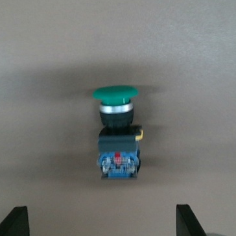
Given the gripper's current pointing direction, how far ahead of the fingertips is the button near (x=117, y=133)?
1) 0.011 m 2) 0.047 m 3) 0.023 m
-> 2
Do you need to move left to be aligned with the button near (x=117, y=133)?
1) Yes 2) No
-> 2
